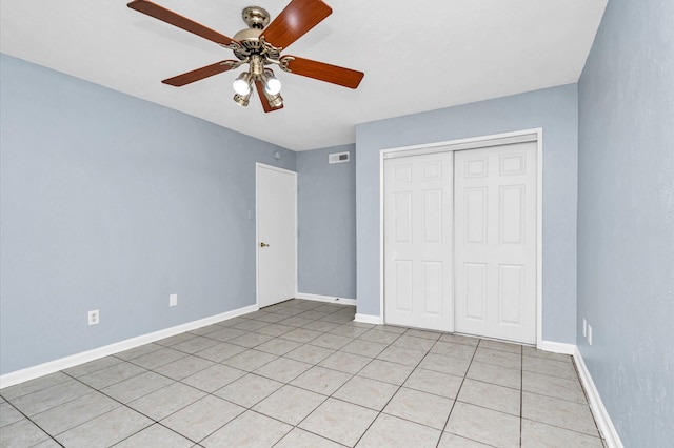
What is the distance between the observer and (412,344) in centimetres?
323

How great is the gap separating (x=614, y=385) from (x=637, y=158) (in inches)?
46.9

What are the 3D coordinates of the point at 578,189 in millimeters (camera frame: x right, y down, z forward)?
(2159, -306, 2824)

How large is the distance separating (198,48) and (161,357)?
2.66m

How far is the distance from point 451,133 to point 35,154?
12.5 feet

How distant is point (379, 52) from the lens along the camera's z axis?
2.38m

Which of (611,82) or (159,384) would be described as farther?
(159,384)

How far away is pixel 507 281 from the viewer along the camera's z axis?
3277mm

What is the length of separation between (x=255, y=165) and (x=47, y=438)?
3.53 m

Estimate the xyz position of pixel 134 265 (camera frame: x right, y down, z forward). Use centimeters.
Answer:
(-203, 42, 316)

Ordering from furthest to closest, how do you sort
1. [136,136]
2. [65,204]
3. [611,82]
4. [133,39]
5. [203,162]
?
[203,162], [136,136], [65,204], [133,39], [611,82]

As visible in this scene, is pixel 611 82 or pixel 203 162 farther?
pixel 203 162

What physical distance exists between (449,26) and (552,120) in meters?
1.63

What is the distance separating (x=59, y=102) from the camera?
8.73 ft

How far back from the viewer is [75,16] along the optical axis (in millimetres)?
1963

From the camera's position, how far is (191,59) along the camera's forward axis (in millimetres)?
2473

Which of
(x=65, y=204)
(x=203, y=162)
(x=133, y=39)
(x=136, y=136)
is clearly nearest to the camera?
(x=133, y=39)

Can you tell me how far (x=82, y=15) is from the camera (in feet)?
6.41

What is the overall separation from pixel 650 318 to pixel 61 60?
13.0 feet

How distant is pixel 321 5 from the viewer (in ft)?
4.53

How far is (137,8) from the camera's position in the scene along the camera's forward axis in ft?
4.56

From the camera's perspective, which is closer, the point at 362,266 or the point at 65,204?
the point at 65,204

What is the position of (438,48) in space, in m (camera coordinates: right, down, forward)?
(0.75, -1.30, 2.34)
